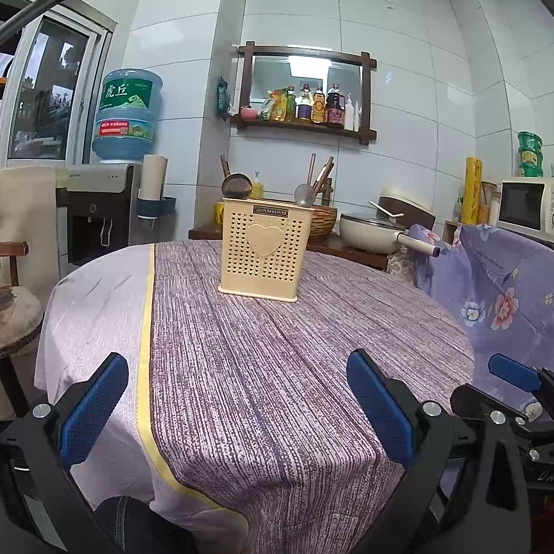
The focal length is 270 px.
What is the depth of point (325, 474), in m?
0.151
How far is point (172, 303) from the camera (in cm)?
38.7
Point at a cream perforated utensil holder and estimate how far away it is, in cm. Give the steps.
Location: (264, 235)
Opposite edges: (222, 243), (304, 254)
Apparent span = sqrt((304 - 222)**2 + (254 - 243)**2) = 83 px
True span ~ 13.0 cm
Depth = focal length * true span / apparent span = 270 * 13.0 / 83 = 42.3 cm
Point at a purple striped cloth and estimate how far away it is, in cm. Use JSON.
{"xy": [257, 419], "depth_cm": 19.5}
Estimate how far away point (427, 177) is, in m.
1.153
